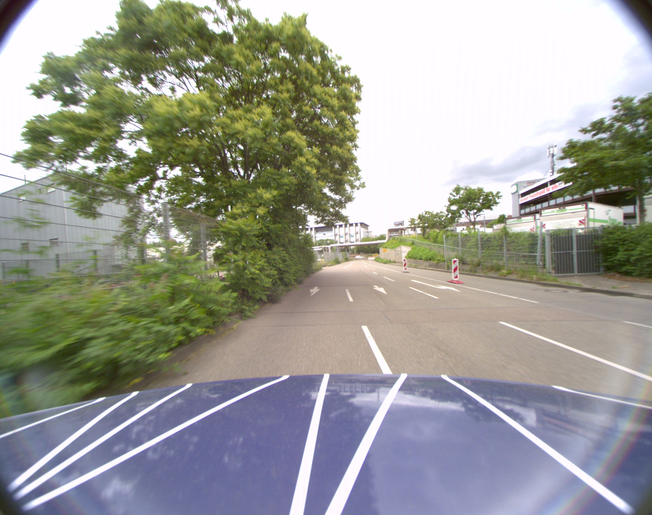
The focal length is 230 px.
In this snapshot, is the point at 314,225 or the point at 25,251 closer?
the point at 25,251

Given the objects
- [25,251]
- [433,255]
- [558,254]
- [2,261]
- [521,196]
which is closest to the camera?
[2,261]

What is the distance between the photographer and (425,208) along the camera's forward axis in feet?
160

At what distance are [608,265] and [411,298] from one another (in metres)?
10.2

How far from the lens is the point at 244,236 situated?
592 cm

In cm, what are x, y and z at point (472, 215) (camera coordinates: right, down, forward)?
(1616, -499, 2558)

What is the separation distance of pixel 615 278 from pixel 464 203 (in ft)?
54.1

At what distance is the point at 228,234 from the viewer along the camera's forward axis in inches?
247

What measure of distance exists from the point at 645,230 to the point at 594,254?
2.03m

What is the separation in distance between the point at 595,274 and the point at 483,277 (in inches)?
180

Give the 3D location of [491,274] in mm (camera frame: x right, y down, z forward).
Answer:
(10270, 889, 14295)

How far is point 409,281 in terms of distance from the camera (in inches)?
526

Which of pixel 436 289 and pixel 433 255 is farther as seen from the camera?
pixel 433 255

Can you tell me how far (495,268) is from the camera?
573 inches

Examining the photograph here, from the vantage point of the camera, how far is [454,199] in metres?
25.6

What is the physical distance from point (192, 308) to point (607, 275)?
641 inches

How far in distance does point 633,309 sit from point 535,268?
19.4ft

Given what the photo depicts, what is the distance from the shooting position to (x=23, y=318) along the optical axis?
181 cm

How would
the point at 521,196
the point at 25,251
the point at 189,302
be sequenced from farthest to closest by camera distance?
1. the point at 521,196
2. the point at 189,302
3. the point at 25,251

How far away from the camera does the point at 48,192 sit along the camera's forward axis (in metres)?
2.57

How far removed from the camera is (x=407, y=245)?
1516 inches

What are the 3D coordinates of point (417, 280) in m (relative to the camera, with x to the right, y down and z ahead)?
(5.32, 1.20, 13.44)
